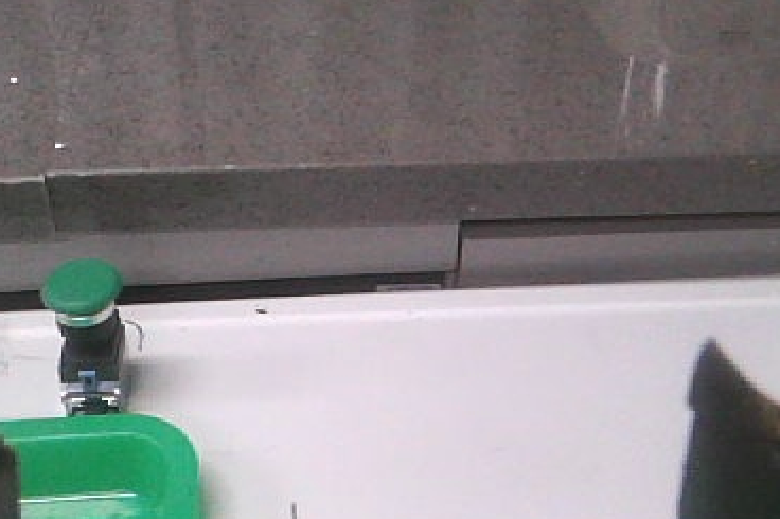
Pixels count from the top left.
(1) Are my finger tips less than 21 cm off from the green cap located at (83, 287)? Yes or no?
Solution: No
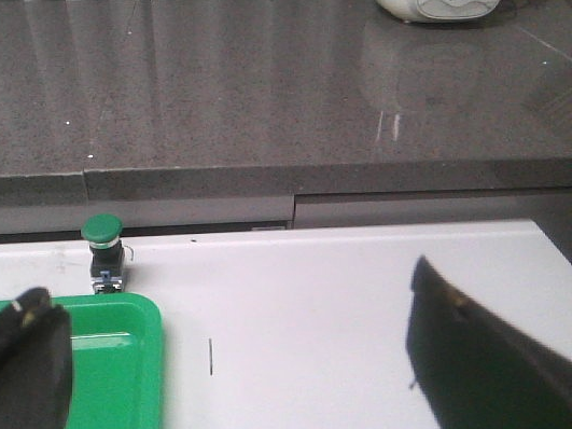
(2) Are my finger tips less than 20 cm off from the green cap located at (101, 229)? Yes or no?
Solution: No
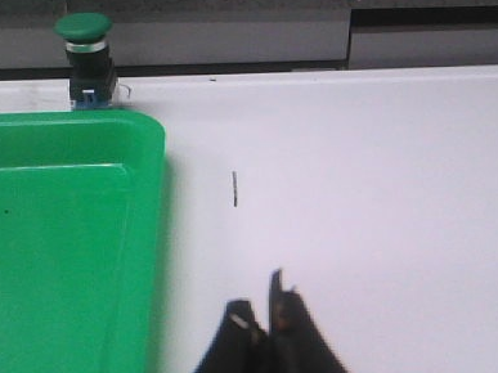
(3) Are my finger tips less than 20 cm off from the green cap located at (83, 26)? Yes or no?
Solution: No
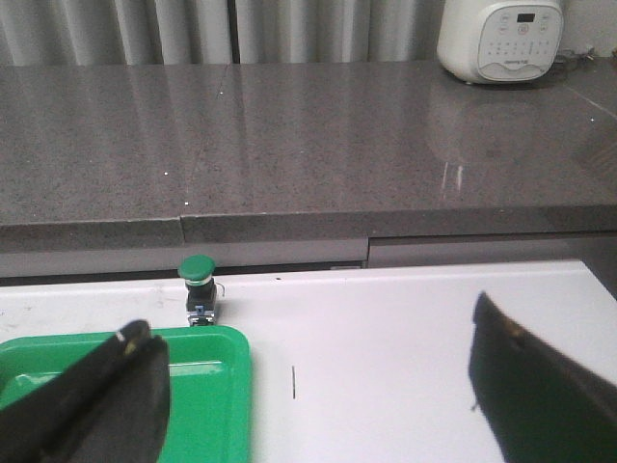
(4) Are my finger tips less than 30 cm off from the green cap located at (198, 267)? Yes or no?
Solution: No
